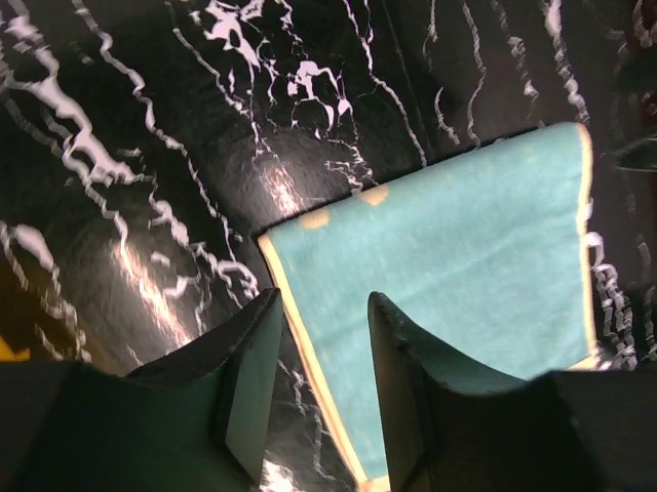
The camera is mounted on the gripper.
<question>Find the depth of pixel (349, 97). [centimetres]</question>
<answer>~25.3 centimetres</answer>
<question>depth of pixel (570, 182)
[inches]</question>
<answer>~12.0 inches</answer>
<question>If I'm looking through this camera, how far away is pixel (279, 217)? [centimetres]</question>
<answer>~25.6 centimetres</answer>
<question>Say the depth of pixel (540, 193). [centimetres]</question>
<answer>~30.3 centimetres</answer>
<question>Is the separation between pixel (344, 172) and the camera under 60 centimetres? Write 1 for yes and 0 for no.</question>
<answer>1</answer>
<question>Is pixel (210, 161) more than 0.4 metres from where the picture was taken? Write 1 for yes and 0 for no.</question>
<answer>0</answer>
